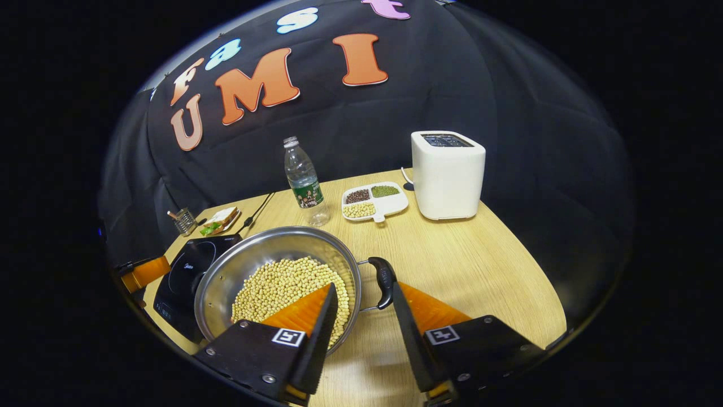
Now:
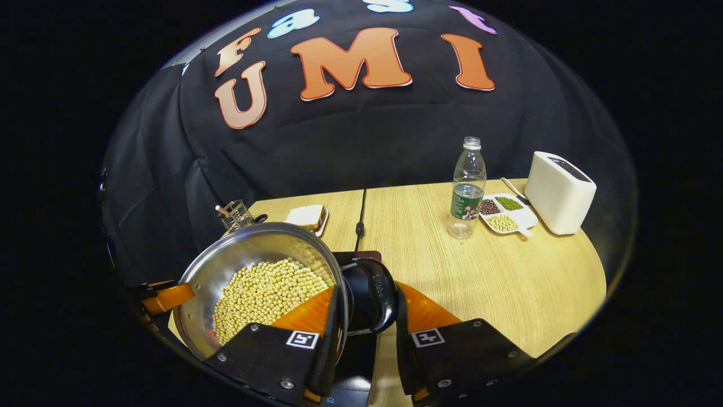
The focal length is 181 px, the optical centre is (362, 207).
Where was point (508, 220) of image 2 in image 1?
[368, 207]
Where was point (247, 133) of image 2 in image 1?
[193, 154]
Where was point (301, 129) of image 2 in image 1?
[227, 147]
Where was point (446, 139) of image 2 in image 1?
[338, 139]
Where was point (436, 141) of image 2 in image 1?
[329, 142]
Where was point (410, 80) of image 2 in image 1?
[298, 93]
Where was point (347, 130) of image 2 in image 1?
[257, 144]
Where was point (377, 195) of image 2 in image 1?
[279, 196]
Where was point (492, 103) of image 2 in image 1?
[385, 95]
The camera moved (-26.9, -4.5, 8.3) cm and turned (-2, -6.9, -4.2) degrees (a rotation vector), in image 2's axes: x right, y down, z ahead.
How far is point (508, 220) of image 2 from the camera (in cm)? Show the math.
Match in image 1: (368, 207)
Lens distortion: too large to triangulate
Estimated depth ≈ 31.0 cm
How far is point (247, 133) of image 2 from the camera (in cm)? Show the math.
Match in image 1: (193, 154)
Lens distortion: too large to triangulate
Estimated depth ≈ 50.8 cm
